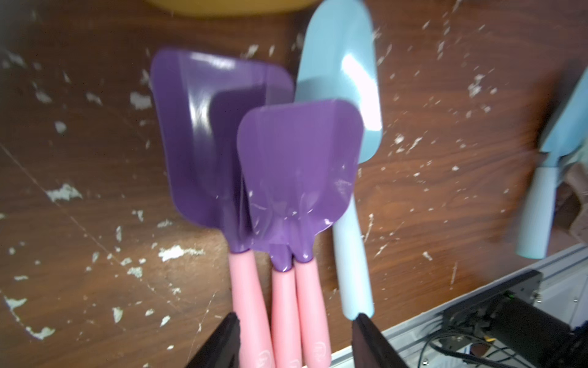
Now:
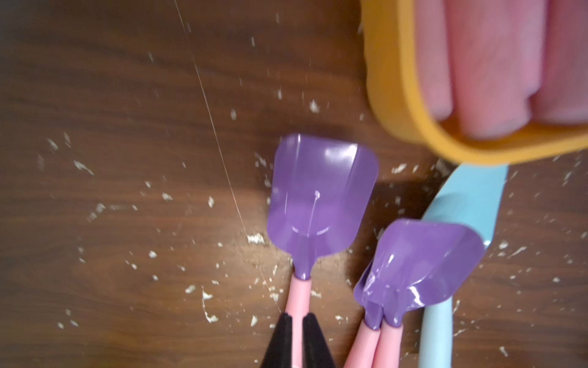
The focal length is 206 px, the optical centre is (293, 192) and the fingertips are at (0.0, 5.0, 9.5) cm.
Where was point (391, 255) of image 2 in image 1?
[262, 167]
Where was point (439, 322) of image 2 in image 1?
[348, 238]
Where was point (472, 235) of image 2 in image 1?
[345, 106]
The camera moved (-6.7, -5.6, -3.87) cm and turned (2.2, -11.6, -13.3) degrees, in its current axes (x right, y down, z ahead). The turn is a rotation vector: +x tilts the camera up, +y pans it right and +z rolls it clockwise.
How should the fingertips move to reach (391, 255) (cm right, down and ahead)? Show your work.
Match in image 1: (262, 167)
Lens distortion: small
With the camera's turn undone = (262, 167) rotated by (-2.2, 11.6, 13.3) degrees = (309, 174)
Disparity in x = 309 - 391 = -82 px
Pixels from centre = 309 - 293 = 16 px
Depth = (focal length × move right - pixels from centre × move ahead) / disparity = (206 × (-6.7) - 16 × (-3.87)) / (-82) = (-1380.2 - (-61.92)) / (-82) = -1318.28 / (-82) = 16.1 cm
Right of the camera ≈ 7.6 cm
Down from the camera ≈ 4.5 cm
Offset = (right, down, depth) - fingertips = (7.6, 4.5, 16.1) - (0.0, 5.0, 9.5) = (7.6, -0.5, 6.6) cm
Between the fingers? no
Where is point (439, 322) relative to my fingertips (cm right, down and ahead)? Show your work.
Match in image 1: (348, 238)
Lens distortion: small
With the camera's turn undone = (348, 238) rotated by (-2.2, 11.6, 13.3) degrees = (382, 268)
Disparity in x = 382 - 439 = -57 px
Pixels from centre = 382 - 293 = 89 px
Depth = (focal length × move right - pixels from centre × move ahead) / disparity = (206 × (-6.7) - 89 × (-3.87)) / (-57) = (-1380.2 - (-344.43)) / (-57) = -1035.77 / (-57) = 18.2 cm
Right of the camera ≈ 12.9 cm
Down from the camera ≈ 10.7 cm
Offset = (right, down, depth) - fingertips = (12.9, 10.7, 18.2) - (0.0, 5.0, 9.5) = (12.9, 5.7, 8.7) cm
Between the fingers? no
